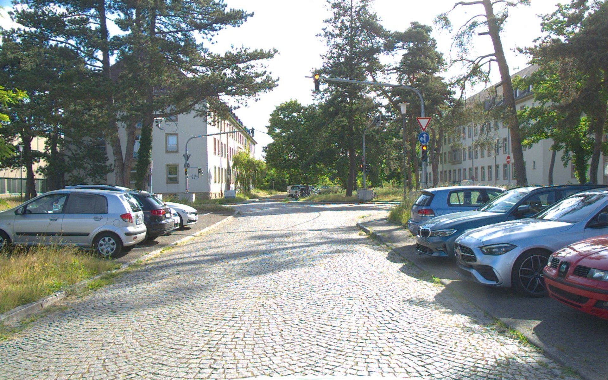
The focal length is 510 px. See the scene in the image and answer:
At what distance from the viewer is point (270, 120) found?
69.0 m

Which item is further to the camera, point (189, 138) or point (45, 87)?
point (189, 138)

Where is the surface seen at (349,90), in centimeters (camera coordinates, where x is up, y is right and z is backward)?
(950, 415, -5263)

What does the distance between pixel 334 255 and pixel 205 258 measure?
2.85 meters

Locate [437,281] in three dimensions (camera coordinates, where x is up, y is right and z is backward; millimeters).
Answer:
(-1532, 2178, -8694)

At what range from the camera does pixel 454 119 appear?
30534mm

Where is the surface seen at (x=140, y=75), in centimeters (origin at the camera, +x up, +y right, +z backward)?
(598, -952, -2879)

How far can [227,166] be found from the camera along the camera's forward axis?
251 feet

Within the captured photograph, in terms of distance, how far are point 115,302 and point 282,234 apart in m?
9.50

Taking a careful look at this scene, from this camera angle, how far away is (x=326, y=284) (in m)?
7.89

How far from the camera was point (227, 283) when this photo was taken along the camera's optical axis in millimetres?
8129

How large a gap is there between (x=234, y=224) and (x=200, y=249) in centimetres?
1010

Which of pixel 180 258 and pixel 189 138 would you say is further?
pixel 189 138

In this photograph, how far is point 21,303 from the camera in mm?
6911

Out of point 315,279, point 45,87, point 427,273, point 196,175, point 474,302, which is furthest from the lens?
point 196,175

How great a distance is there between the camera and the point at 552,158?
51202 millimetres

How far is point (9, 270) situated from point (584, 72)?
45.0 feet

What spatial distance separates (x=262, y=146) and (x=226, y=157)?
30.8ft

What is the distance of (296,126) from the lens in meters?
71.8

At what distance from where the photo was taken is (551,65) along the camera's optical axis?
45.9 ft

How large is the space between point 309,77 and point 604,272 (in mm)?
23450

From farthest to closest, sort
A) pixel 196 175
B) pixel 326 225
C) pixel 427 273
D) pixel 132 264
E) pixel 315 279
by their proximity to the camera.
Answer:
pixel 196 175
pixel 326 225
pixel 132 264
pixel 427 273
pixel 315 279

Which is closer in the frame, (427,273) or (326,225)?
(427,273)
